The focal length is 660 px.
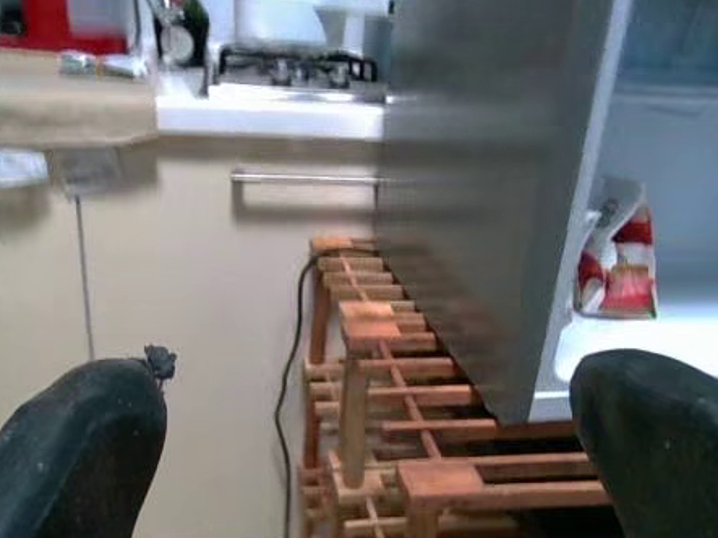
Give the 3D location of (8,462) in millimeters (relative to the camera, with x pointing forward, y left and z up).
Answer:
(64, 36, -20)

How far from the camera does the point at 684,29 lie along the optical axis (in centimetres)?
78.4

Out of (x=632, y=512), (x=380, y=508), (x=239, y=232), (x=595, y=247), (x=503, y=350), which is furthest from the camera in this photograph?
(x=239, y=232)

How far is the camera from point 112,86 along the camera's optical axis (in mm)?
828

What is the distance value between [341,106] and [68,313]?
44.0 centimetres

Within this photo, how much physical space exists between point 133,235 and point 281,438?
0.378m

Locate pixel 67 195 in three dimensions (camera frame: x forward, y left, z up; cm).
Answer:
(77.6, 35.0, 8.8)

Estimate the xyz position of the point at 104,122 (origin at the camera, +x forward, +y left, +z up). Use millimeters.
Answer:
(739, 288, 166)

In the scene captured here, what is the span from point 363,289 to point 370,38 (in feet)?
1.837

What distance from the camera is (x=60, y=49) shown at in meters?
1.031

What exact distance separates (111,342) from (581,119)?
67.0cm

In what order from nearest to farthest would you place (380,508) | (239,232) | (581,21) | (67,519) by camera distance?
(67,519) < (581,21) < (380,508) < (239,232)

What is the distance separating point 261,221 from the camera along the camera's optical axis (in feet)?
2.802

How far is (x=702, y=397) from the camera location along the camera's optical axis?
7.8 cm

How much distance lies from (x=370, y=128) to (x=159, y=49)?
53.3cm

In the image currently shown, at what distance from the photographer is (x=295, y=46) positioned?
1.083 meters

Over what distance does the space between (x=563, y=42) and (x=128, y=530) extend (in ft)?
1.355

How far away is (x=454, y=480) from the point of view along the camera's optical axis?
0.439 meters

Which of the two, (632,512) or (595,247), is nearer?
(632,512)

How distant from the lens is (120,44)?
3.625 feet

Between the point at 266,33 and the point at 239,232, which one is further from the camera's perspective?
the point at 266,33

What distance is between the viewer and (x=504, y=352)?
1.644ft

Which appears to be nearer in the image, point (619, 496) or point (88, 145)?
point (619, 496)
